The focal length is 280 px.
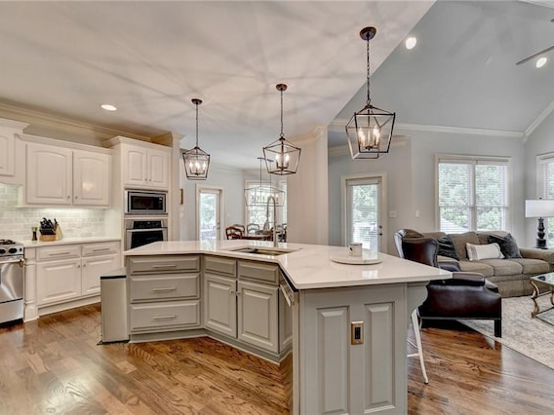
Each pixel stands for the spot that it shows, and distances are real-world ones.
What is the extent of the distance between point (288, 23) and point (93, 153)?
3.46 m

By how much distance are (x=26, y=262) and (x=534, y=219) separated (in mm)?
8299

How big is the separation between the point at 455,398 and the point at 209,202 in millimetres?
6732

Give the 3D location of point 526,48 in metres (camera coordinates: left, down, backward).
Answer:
(-3.77, -2.40, -4.00)

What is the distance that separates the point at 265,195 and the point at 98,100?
18.4 ft

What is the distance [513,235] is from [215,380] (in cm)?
635

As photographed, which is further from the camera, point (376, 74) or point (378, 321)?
point (376, 74)

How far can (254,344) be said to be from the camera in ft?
7.62

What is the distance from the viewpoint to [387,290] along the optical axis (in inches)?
60.5

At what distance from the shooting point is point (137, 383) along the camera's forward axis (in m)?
2.05

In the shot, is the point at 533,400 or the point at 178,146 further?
the point at 178,146

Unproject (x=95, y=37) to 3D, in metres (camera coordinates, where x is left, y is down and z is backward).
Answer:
(1.37, -1.29, -2.18)

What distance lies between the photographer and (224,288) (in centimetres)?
254

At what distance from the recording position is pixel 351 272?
163 cm

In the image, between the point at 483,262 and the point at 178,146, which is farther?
the point at 178,146

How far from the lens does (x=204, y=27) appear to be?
2036mm

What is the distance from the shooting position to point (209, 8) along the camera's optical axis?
72.8 inches

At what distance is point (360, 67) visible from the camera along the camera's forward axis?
2490 mm

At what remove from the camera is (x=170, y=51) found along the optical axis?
92.0 inches

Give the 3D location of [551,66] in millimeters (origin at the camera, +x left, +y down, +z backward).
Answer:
(-4561, -2336, -4376)

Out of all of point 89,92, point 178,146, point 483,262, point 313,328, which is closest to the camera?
point 313,328

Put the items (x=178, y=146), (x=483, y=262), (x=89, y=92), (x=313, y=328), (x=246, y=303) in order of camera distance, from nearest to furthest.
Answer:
1. (x=313, y=328)
2. (x=246, y=303)
3. (x=89, y=92)
4. (x=483, y=262)
5. (x=178, y=146)

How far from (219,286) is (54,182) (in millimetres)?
2819
